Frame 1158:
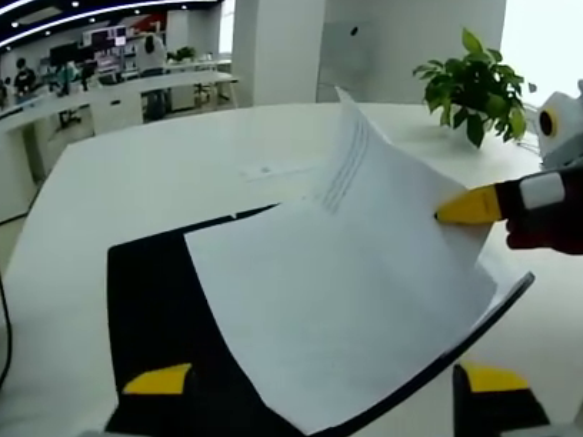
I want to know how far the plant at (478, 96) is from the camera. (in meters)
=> 0.72m
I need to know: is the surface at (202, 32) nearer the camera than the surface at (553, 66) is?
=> Nope
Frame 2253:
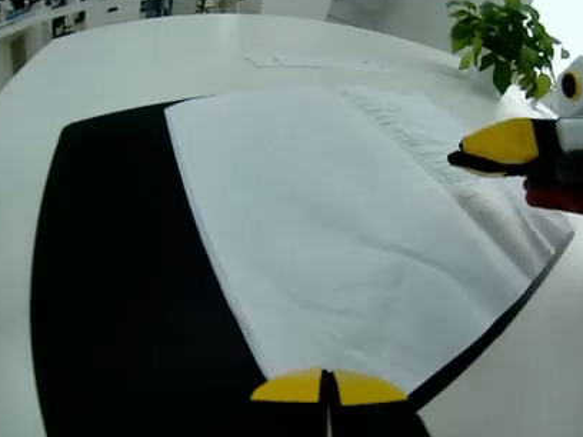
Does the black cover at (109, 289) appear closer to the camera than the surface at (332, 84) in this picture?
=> Yep
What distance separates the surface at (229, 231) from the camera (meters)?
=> 0.17m
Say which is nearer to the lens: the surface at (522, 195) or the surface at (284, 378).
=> The surface at (284, 378)
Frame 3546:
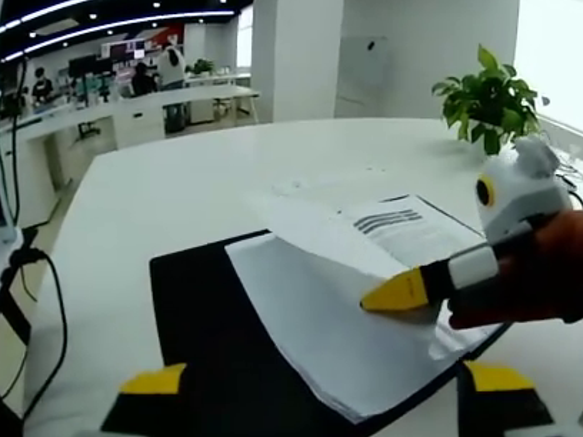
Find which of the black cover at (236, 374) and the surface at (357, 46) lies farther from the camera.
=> The surface at (357, 46)
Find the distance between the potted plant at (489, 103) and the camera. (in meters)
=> 0.75m
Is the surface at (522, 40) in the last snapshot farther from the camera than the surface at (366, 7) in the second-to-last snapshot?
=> Nope
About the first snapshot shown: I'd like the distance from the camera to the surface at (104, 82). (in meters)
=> 2.69m
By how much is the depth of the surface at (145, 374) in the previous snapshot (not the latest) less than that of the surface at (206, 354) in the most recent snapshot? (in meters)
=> 0.16m
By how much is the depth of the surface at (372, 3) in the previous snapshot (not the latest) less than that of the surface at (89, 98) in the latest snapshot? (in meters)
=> 1.60m
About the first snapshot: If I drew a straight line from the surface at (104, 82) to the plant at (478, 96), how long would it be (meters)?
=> 3.53m
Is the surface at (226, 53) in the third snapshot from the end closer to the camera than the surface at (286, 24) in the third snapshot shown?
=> Nope
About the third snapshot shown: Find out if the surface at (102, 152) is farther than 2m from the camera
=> Yep
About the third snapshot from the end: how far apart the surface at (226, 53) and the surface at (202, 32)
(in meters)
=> 1.42m
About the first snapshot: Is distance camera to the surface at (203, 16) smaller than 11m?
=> Yep
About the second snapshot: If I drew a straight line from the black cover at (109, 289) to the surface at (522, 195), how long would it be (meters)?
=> 0.36m
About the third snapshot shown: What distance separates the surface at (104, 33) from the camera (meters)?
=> 5.05m
